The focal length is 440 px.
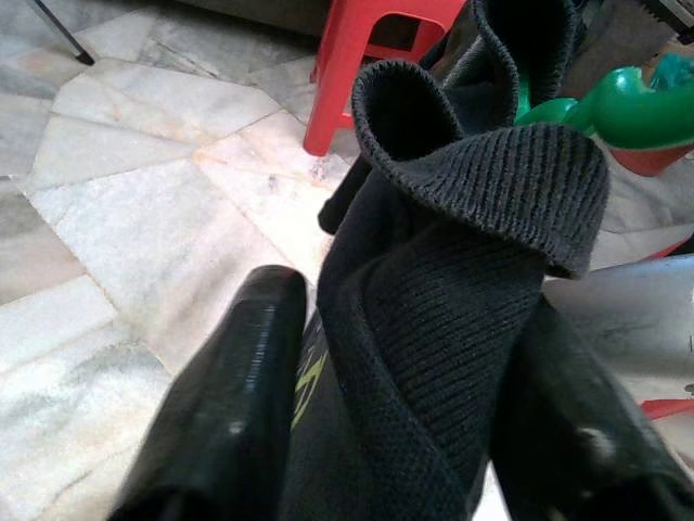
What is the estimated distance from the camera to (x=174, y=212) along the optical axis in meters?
0.939

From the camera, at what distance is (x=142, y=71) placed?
44.62 inches

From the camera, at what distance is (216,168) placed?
1.028 meters

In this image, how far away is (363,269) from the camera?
77 millimetres

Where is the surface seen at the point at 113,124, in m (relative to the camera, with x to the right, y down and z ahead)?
(-0.562, -0.319, 1.021)

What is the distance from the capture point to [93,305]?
798mm

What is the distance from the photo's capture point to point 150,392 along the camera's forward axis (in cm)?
74.5

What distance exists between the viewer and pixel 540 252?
6.2cm

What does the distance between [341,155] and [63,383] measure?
2.589ft

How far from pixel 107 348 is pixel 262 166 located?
1.750 feet

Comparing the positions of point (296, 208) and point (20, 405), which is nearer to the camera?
point (20, 405)

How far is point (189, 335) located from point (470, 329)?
2.713 feet

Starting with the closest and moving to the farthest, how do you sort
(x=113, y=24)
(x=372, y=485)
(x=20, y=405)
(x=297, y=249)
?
(x=372, y=485)
(x=20, y=405)
(x=297, y=249)
(x=113, y=24)

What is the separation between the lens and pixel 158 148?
3.340ft

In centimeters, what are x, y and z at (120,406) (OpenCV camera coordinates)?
(-38.4, 24.2, 72.1)

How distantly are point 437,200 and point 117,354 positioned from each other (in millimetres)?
840

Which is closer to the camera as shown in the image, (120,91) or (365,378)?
(365,378)

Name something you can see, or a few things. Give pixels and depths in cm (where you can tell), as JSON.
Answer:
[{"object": "red stool", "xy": [380, 45]}, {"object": "knit fabric", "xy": [455, 282], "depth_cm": 6.2}, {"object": "green hanger", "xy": [629, 114]}]
